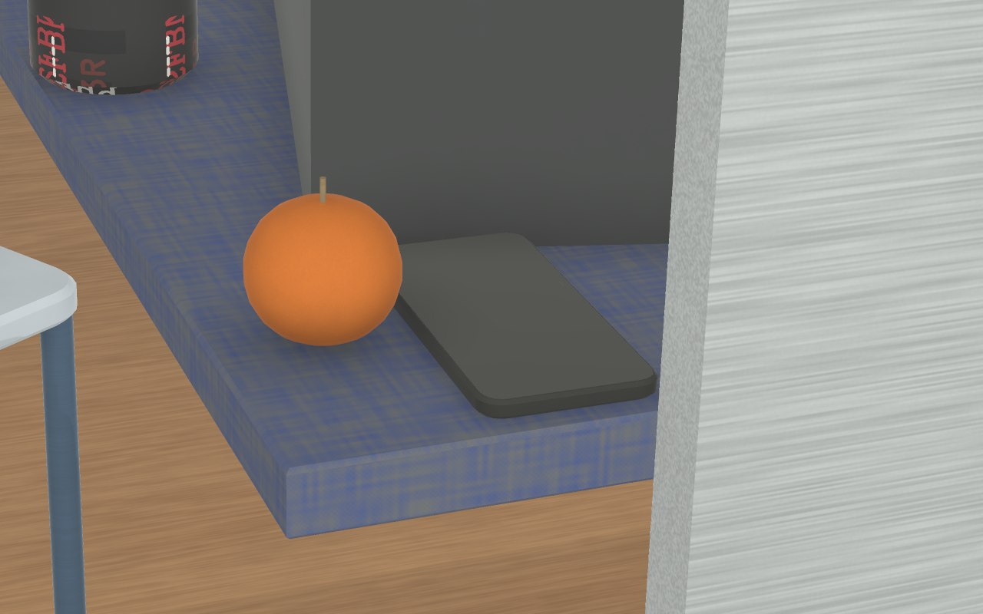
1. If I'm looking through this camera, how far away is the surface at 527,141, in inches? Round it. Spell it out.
forty-two inches
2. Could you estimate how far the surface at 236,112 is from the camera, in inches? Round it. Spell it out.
forty-nine inches
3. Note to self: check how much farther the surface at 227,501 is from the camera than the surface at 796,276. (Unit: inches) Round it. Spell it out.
eighty-four inches
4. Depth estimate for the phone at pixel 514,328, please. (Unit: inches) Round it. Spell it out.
thirty-nine inches
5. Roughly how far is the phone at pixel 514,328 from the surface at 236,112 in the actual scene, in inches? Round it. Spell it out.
twelve inches
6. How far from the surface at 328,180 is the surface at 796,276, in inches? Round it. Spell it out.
twenty-two inches
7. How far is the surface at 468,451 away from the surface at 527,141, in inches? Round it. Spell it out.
eight inches
